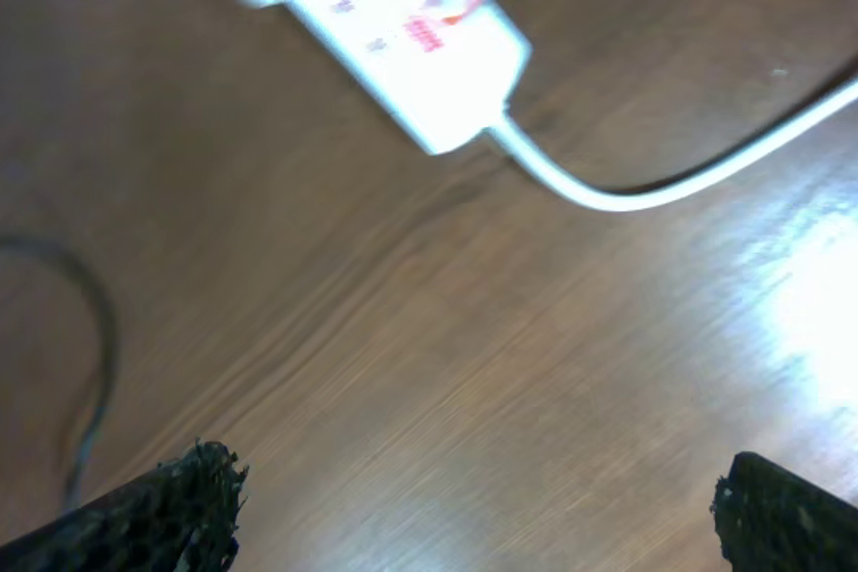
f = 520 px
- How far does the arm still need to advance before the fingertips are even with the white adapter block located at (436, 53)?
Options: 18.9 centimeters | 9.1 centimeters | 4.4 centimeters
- 18.9 centimeters
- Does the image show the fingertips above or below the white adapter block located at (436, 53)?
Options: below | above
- below
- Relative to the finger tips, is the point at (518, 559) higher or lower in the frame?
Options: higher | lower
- lower
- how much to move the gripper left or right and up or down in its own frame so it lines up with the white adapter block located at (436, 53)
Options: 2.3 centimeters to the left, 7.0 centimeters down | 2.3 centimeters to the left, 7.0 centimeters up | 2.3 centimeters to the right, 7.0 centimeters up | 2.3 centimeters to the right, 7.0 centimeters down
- 2.3 centimeters to the left, 7.0 centimeters up
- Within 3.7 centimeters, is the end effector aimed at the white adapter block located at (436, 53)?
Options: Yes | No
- No
